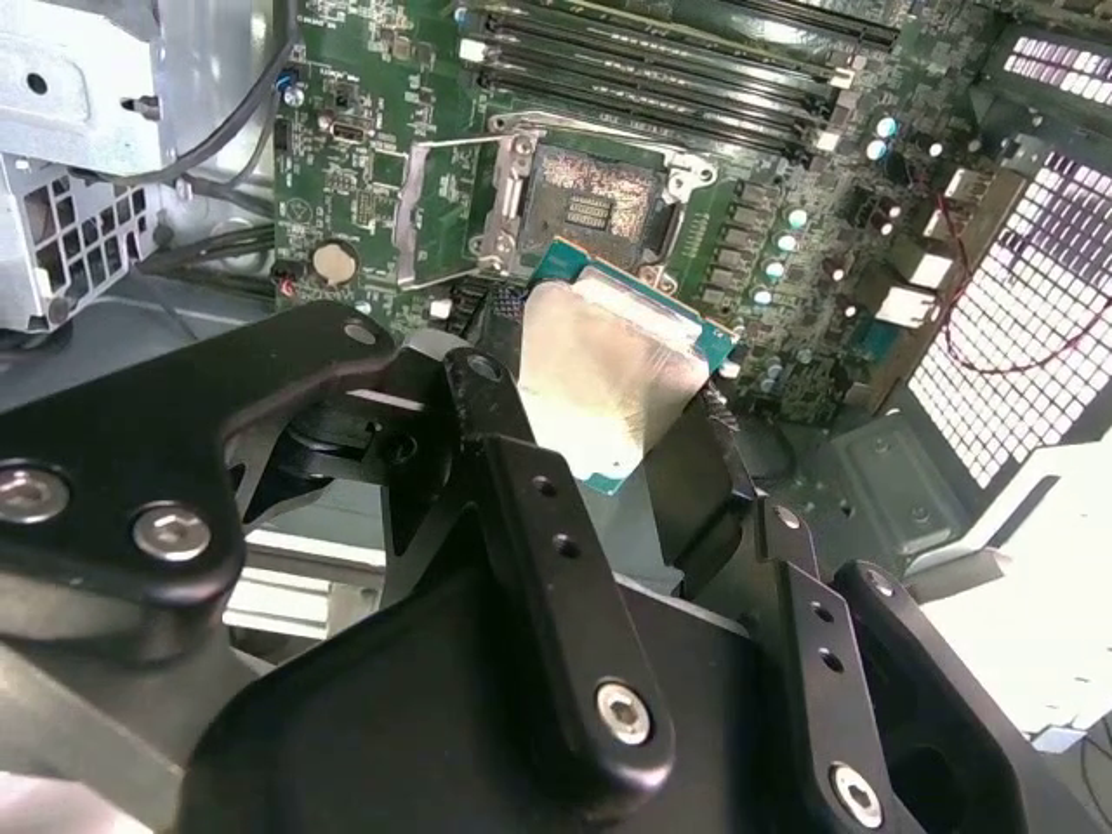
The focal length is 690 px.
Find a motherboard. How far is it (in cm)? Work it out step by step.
Position in the image: (742, 152)
Endpoints: (278, 212), (961, 212)
Span in the image = 961 - 278 = 683 px
Actual span: about 30.7 cm
Depth = focal length * actual span / span in the image = 690 * 30.7 / 683 = 31.0 cm
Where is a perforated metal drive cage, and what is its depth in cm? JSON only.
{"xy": [1036, 294], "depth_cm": 25.5}
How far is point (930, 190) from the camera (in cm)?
30.2
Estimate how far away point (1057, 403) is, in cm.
23.7
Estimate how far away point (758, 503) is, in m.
0.120
